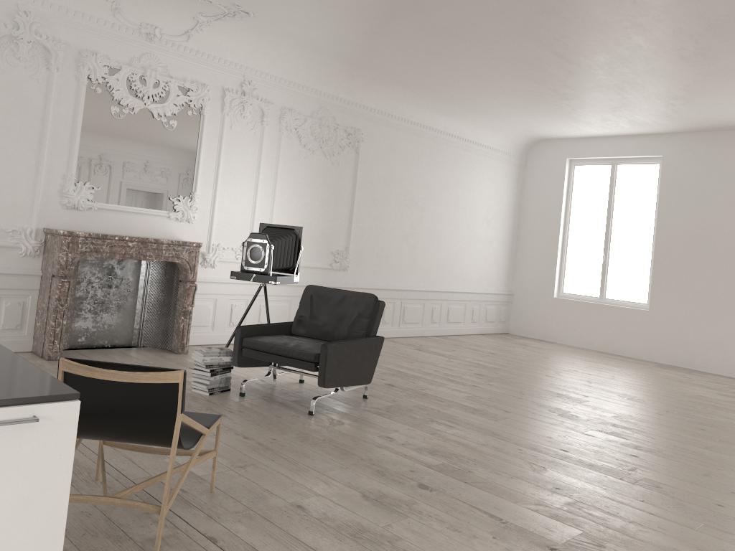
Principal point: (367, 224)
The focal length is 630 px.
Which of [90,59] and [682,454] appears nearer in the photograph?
[682,454]

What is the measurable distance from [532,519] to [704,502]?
135cm

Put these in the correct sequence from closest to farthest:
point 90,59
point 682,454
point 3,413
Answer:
point 3,413, point 682,454, point 90,59

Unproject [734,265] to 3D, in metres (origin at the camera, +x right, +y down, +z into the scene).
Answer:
(5.66, 0.62, 9.79)

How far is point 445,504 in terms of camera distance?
3.53 metres

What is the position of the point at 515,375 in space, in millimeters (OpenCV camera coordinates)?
(1820, 1862, 7828)

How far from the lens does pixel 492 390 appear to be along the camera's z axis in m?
6.77

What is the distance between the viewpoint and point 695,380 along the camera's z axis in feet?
29.3

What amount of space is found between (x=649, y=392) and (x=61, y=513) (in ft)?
24.0

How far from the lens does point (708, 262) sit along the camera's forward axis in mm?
10057

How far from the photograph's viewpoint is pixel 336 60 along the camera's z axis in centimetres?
843

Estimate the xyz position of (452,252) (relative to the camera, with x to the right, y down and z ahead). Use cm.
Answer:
(148, 49, 1107)

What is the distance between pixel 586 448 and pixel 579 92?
5369mm

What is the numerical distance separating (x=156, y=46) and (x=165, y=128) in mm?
902

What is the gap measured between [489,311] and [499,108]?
391 cm

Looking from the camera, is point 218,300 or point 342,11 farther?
point 218,300

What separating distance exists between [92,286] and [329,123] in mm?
3800

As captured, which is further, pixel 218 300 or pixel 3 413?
pixel 218 300

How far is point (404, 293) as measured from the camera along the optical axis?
10190 millimetres

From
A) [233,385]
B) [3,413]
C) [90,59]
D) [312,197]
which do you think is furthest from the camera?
[312,197]

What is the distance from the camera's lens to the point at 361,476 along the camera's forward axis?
151 inches

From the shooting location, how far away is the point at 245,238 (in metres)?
8.04

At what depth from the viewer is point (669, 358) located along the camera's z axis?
10.3 metres
